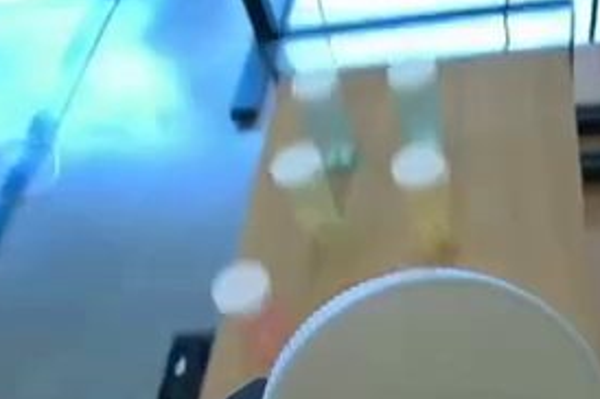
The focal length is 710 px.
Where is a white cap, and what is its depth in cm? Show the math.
Position in the image: (241, 283)
Opposite edges: (213, 288), (268, 288)
Span in pixels = 268 - 213 = 55 px
Physical span: about 2.5 cm
Distance = focal length * physical span / span in pixels = 710 * 2.5 / 55 = 32.3 cm
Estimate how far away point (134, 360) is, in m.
1.566
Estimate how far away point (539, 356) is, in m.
0.097
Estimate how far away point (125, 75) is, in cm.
222.9
